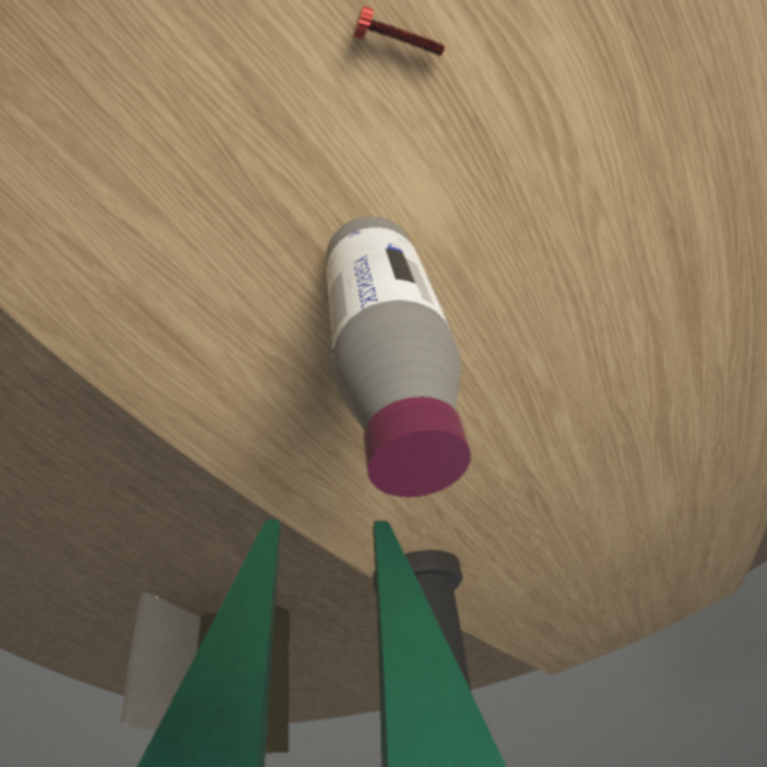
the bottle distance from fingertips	2.1 inches.
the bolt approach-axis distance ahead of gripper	5.3 inches.
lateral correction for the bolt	Right.
